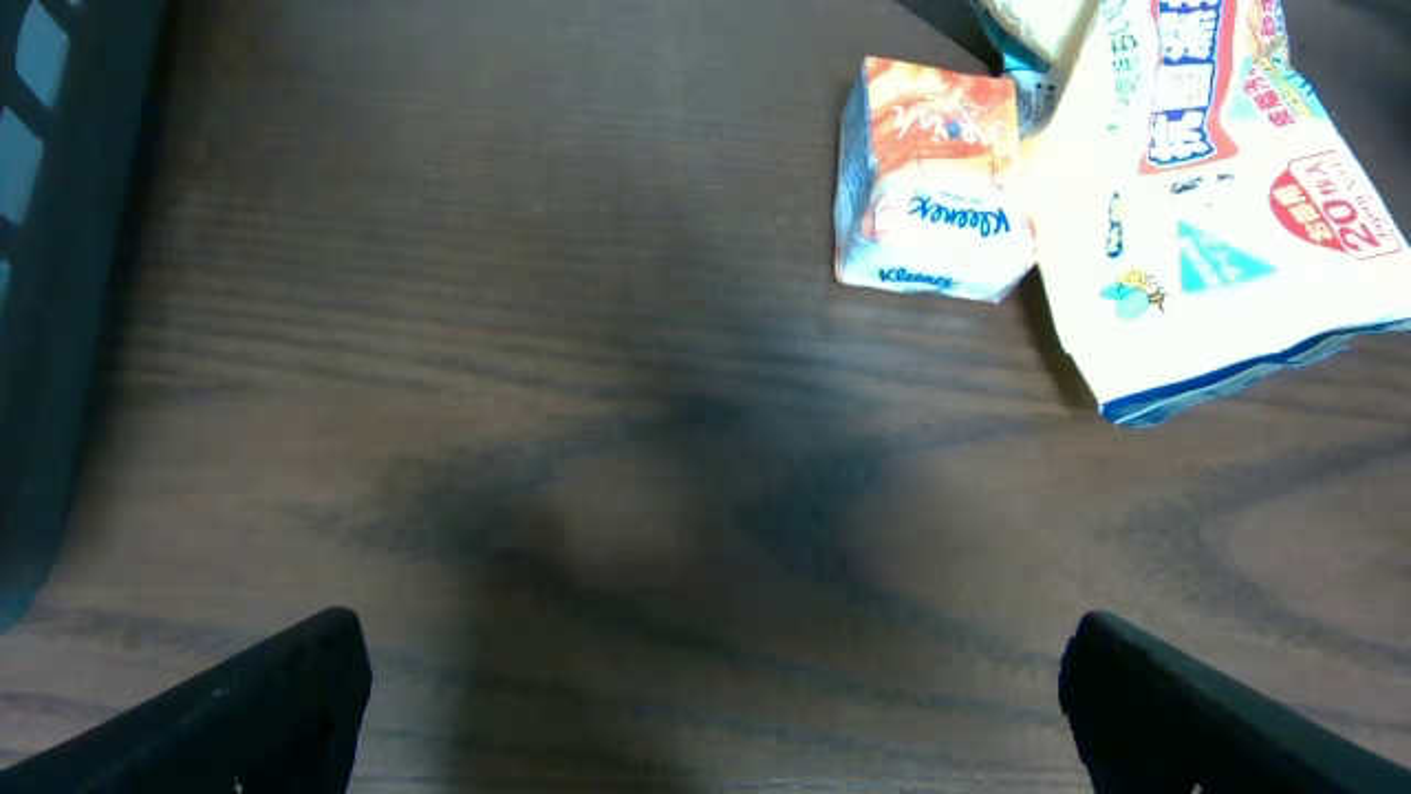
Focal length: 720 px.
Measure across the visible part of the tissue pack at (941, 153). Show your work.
Real size ≈ 7.1 cm
Opposite edges: (927, 293), (950, 71)
Size in pixels = √((950 - 927)² + (293 - 71)²) = 223 px
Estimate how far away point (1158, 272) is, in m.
0.207
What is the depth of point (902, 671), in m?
0.181
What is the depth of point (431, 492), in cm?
19.1
